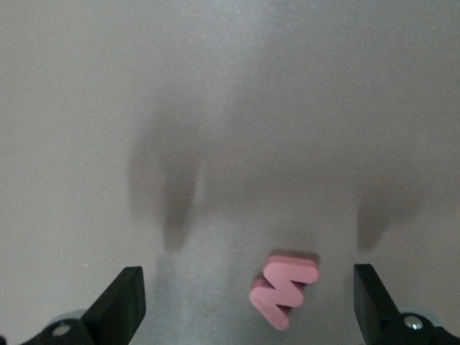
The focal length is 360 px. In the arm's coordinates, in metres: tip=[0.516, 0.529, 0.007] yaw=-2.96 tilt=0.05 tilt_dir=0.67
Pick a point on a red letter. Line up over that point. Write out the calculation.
Red letter: pixel (286, 290)
Spot straight below the gripper: (252, 258)
Error right in the image ~ 0.017 m
Error up in the image ~ -0.012 m
Image right, in the arm's axes = (cos(yaw), sin(yaw)) = (cos(-2.96), sin(-2.96)) = (-0.984, -0.181)
Image up, in the arm's axes = (-sin(yaw), cos(yaw)) = (0.181, -0.984)
Move = error right * image right + error up * image up = 0.017 * (-0.984, -0.181) + (-0.012) * (0.181, -0.984) = (-0.019, 0.009) m
Target = tip + move = (0.516, 0.529) + (-0.019, 0.009) = (0.497, 0.538) m
Distance to move = sqrt((-0.019)**2 + 0.009**2) = 0.021 m
Lined up before moving (within 0.02 m)? 0.021 >= 0.02, so no
